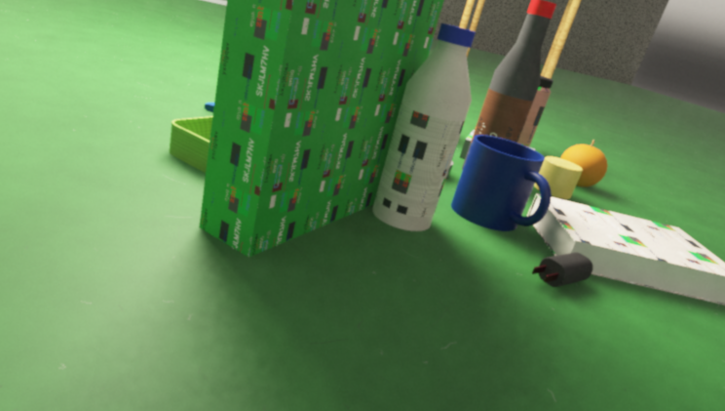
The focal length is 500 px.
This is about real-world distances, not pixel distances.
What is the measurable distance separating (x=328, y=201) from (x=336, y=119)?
75 millimetres

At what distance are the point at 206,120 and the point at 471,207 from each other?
0.294m

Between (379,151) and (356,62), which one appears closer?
(356,62)

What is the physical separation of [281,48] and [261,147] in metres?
0.064

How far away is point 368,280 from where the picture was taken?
367 millimetres

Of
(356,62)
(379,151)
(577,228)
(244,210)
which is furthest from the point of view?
(577,228)

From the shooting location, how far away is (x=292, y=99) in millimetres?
325

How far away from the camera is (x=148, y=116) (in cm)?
58.4

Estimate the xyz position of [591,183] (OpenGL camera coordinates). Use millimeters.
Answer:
(344, 34, -750)

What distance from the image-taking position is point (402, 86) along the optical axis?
1.481ft

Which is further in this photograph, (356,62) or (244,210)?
(356,62)

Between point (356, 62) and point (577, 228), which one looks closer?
point (356, 62)

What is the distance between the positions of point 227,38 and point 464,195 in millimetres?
299

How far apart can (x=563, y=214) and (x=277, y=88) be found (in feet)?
1.159

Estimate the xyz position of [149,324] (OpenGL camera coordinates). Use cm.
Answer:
(-11.6, -6.5, -27.0)

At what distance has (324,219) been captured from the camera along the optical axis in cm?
42.6

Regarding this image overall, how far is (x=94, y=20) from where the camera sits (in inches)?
42.00

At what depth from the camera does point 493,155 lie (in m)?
0.497

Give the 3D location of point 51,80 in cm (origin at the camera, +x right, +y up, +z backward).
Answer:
(-38.6, 15.5, -62.0)

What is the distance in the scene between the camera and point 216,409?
230mm

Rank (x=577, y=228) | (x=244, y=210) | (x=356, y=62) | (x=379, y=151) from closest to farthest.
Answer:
(x=244, y=210), (x=356, y=62), (x=379, y=151), (x=577, y=228)

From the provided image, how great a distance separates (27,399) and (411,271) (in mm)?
260

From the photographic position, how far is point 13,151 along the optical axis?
1.371 ft
